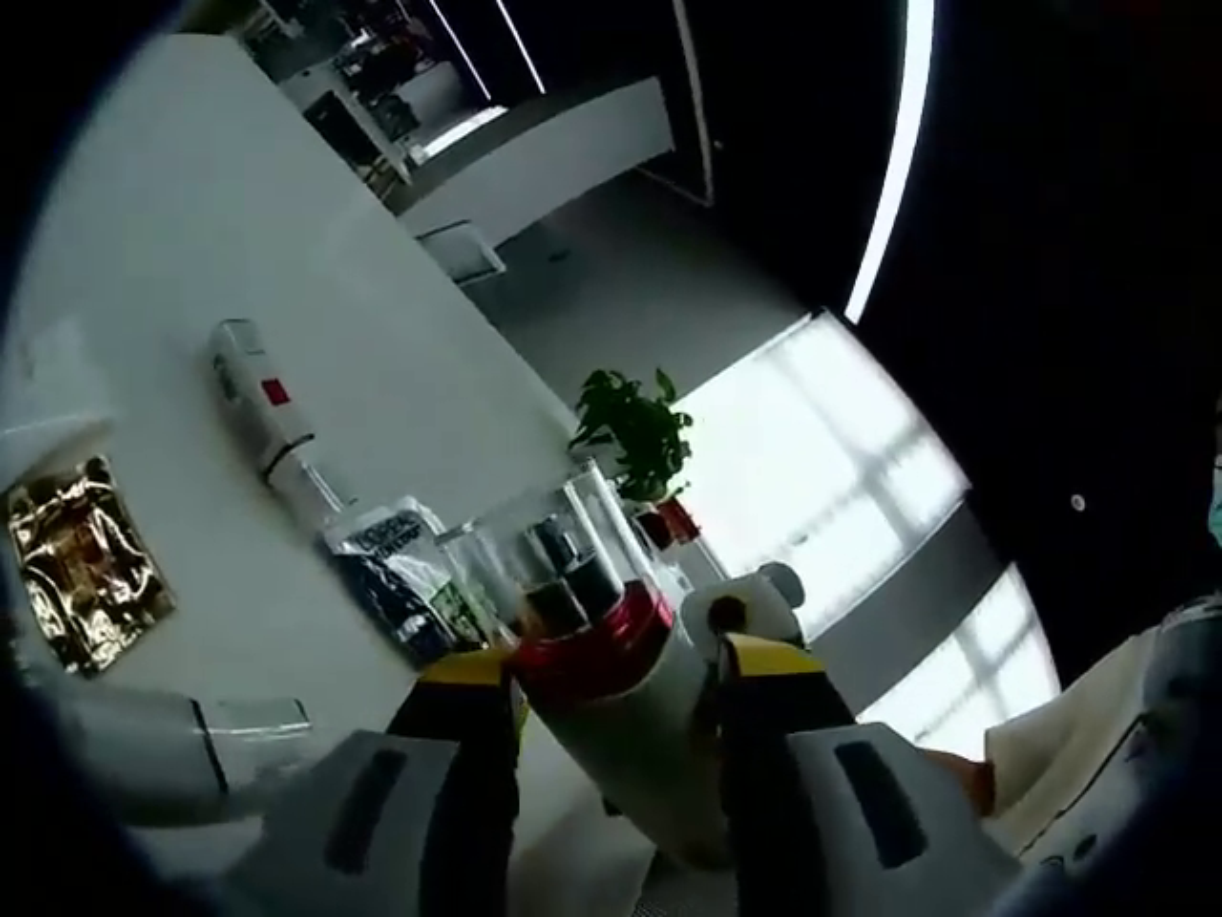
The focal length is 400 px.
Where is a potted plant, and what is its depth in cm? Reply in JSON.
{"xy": [634, 425], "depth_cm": 100.0}
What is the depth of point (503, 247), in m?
3.25
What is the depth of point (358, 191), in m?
0.55
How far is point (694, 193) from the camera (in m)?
3.11
